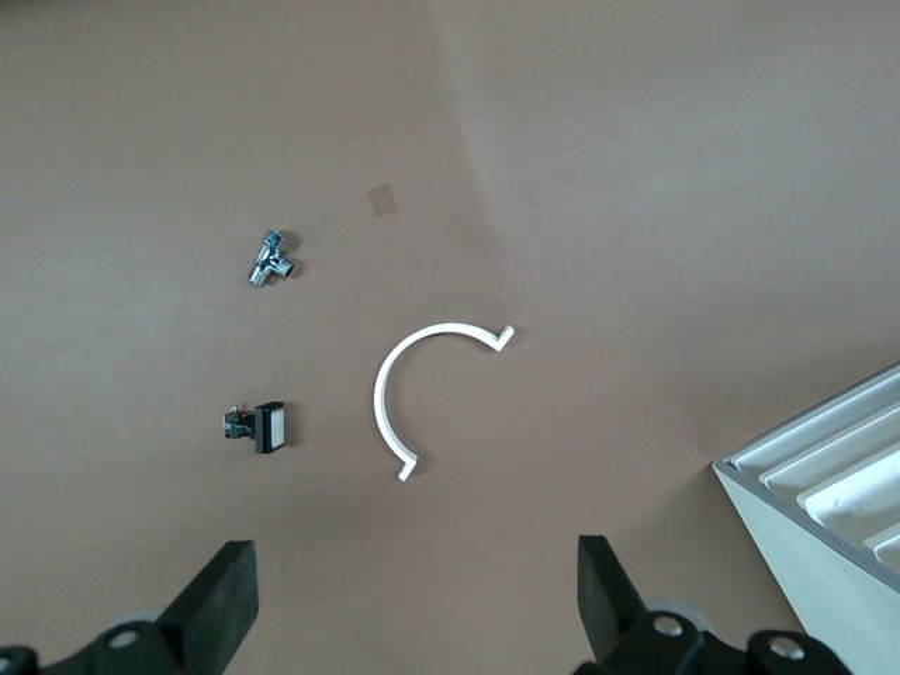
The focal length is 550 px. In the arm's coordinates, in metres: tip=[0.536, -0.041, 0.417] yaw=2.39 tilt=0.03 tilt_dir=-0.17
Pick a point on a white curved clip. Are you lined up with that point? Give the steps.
White curved clip: pixel (495, 341)
Going straight down, the gripper lands at: (455, 360)
Error right in the image ≈ 0.042 m
Error up in the image ≈ 0.022 m
Image right, in the arm's axes = (cos(yaw), sin(yaw)) = (cos(2.39), sin(2.39)) = (-0.731, 0.683)
Image up, in the arm's axes = (-sin(yaw), cos(yaw)) = (-0.683, -0.731)
Move = error right × image right + error up × image up = 0.042 × (-0.731, 0.683) + 0.022 × (-0.683, -0.731) = (-0.046, 0.013) m
Target = tip + move = (0.536, -0.041) + (-0.046, 0.013) = (0.490, -0.028) m
Distance to move = √((-0.046)² + 0.013²) = 0.048 m
Lined up (within 0.02 m)? 0.048 ≥ 0.02, so no
